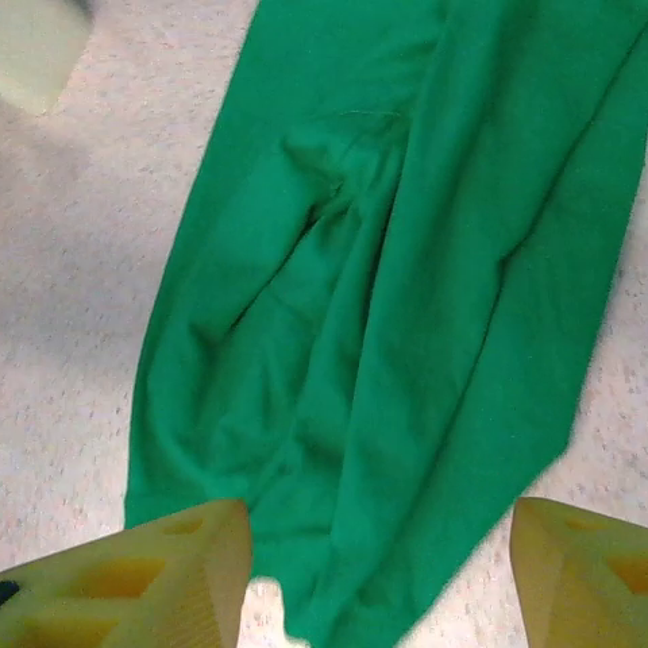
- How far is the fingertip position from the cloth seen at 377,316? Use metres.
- Approximately 0.170 metres.
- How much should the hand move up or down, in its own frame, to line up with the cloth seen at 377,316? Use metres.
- Down 0.037 metres.
